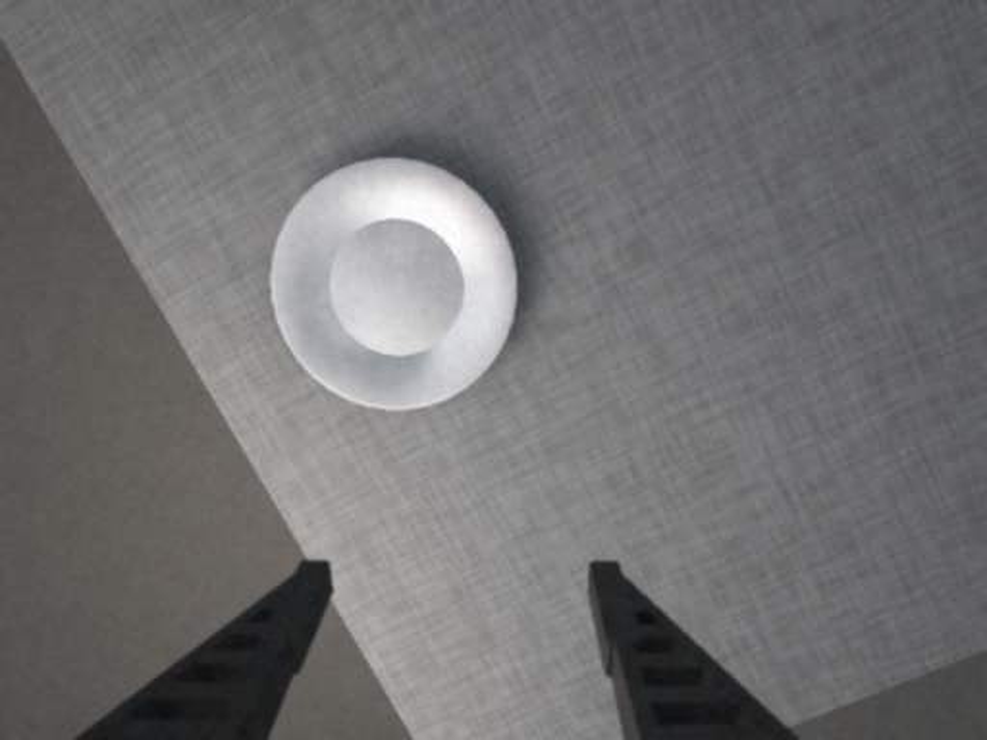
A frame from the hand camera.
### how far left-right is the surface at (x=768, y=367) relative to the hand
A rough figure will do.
Right: 194 mm.

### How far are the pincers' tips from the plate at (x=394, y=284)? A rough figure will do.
291 mm.

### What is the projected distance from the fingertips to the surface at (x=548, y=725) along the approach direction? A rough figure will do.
225 mm.

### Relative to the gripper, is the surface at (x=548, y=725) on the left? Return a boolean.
False

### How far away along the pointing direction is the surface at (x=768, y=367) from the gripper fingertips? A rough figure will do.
267 mm.

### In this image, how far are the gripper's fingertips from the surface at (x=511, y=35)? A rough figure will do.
357 mm.

